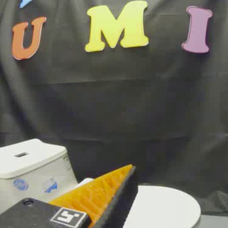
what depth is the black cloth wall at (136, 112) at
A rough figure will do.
1164 millimetres.
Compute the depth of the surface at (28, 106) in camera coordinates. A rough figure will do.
1388 millimetres.
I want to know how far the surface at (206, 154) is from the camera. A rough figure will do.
1071 millimetres.
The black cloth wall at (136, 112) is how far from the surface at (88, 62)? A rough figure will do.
457 millimetres.
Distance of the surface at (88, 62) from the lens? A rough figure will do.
1202 millimetres.
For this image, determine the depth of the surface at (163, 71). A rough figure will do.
1079 millimetres.
